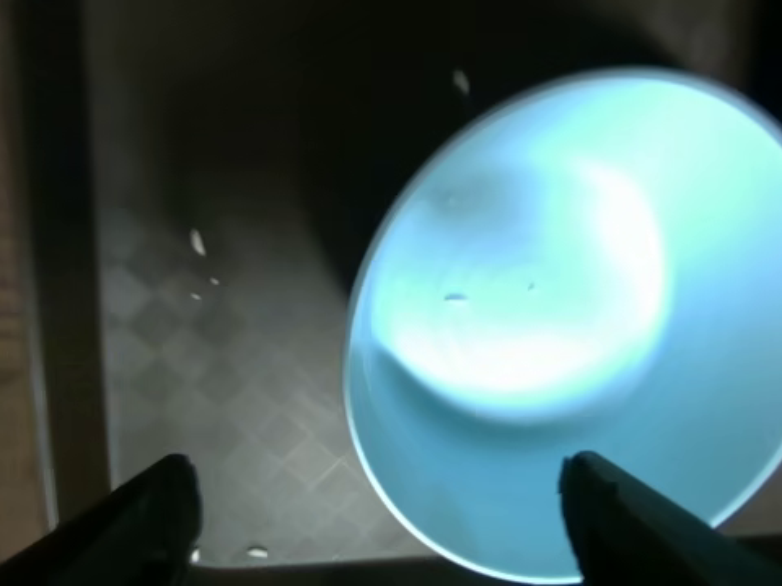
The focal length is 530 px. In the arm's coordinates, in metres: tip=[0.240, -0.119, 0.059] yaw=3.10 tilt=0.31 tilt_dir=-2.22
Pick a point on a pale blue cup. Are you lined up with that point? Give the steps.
Pale blue cup: at (597, 300)
Where the gripper would land: (356, 435)
Offset right in the image: about 0.083 m
Offset up in the image: about 0.016 m
Image right, in the arm's axes = (cos(yaw), sin(yaw)) = (cos(3.10), sin(3.10)) = (-0.999, 0.042)
Image up, in the arm's axes = (-sin(yaw), cos(yaw)) = (-0.042, -0.999)
Move = offset right * image right + offset up * image up = 0.083 * (-0.999, 0.042) + 0.016 * (-0.042, -0.999) = (-0.084, -0.012) m
Target = tip + move = (0.240, -0.119) + (-0.084, -0.012) = (0.156, -0.131) m
Length of the move = sqrt((-0.084)^2 + (-0.012)^2) = 0.085 m
Lined up (within 0.02 m)? 0.085 >= 0.02, so no
